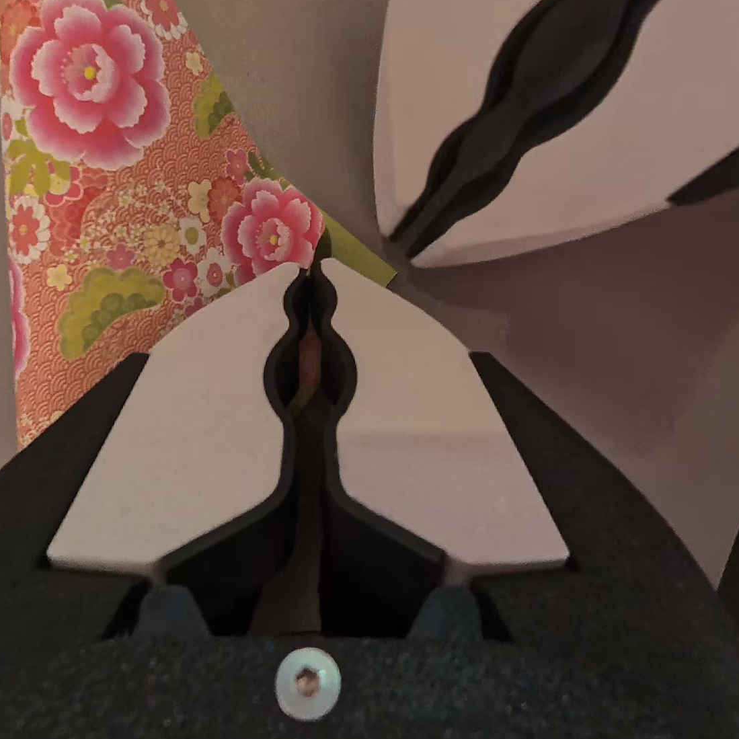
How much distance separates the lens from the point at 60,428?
77mm

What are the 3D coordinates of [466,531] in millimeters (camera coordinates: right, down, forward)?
(11, 19, 71)

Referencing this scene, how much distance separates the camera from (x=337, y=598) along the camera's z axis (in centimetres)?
15.3

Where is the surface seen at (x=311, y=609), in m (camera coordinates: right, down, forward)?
(-0.017, 0.063, 0.153)

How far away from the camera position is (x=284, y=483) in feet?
0.242

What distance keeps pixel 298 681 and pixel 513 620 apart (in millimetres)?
23

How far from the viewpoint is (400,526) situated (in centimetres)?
7.0

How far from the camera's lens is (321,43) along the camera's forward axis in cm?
13.8

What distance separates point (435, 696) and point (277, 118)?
13.3 cm

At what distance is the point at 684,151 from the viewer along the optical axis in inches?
3.56

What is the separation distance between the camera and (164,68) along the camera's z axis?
0.352ft

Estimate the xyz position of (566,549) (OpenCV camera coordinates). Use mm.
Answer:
(23, 20, 70)

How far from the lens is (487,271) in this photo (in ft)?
0.497

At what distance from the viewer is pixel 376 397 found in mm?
88
